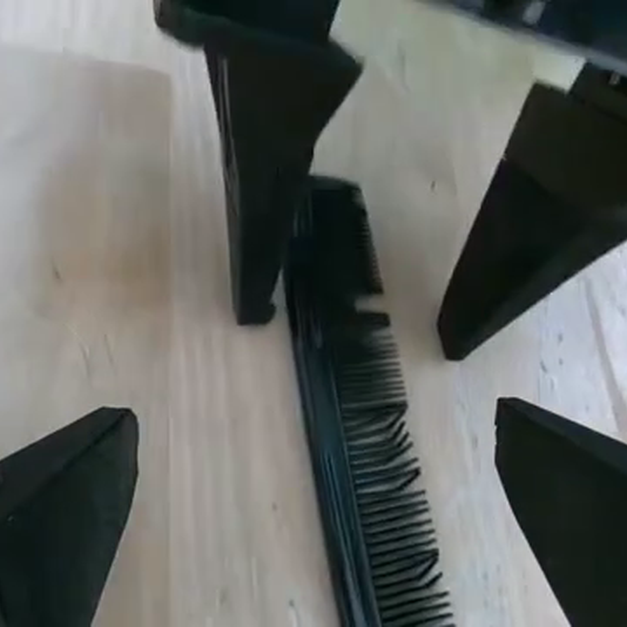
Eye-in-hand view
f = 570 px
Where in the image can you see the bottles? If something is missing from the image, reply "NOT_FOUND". NOT_FOUND
